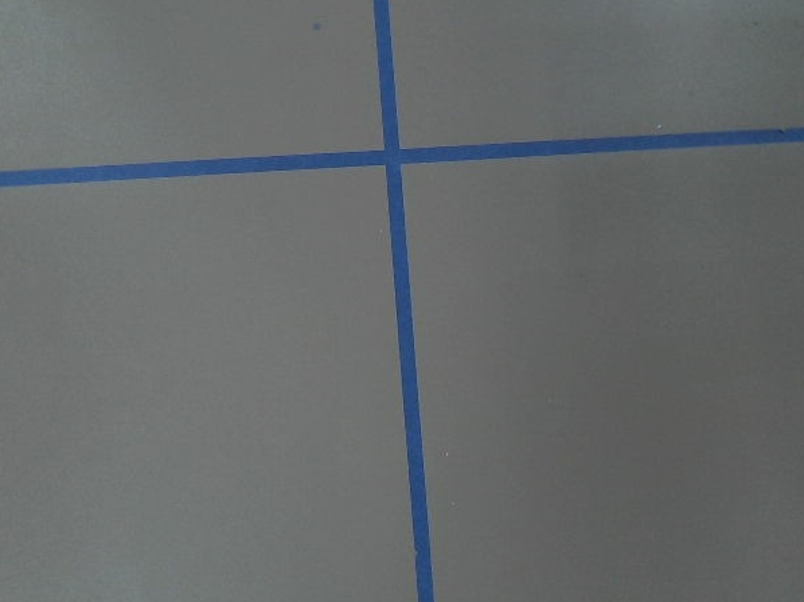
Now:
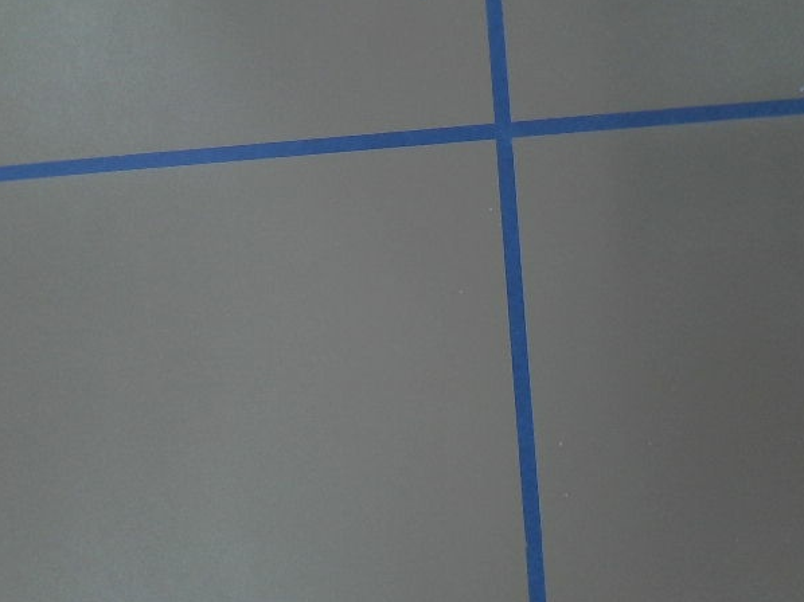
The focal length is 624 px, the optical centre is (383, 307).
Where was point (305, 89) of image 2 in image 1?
[201, 111]
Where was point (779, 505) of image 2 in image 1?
[645, 507]
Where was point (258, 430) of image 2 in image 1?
[150, 449]
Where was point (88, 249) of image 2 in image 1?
out of view
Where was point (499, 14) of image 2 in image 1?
[388, 47]
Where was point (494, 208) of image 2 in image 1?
[383, 230]
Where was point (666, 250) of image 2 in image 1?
[541, 271]
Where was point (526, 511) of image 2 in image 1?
[415, 520]
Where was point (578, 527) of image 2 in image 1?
[464, 534]
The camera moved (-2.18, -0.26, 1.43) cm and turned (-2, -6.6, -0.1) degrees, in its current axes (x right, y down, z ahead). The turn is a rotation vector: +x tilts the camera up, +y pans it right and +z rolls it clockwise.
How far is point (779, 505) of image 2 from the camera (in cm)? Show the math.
Match in image 1: (645, 507)
Lens distortion: small
With the camera's turn undone = (645, 507) rotated by (2, 6.6, 0.1) degrees = (730, 494)
Disparity in x = 730 - 779 = -49 px
Pixels from centre = 730 - 383 = 347 px
Depth = (focal length * move right - pixels from centre * move ahead) / disparity = (624 * (-2.18) - 347 * 1.43) / (-49) = (-1360.32 - 496.21) / (-49) = -1856.53 / (-49) = 37.9 cm
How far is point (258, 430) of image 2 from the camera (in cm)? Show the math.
Match in image 1: (150, 449)
Lens distortion: small
With the camera's turn undone = (150, 449) rotated by (2, 6.6, 0.1) degrees = (230, 421)
Disparity in x = 230 - 258 = -28 px
Pixels from centre = 230 - 383 = -153 px
Depth = (focal length * move right - pixels from centre * move ahead) / disparity = (624 * (-2.18) - (-153) * 1.43) / (-28) = (-1360.32 - (-218.79)) / (-28) = -1141.53 / (-28) = 40.8 cm
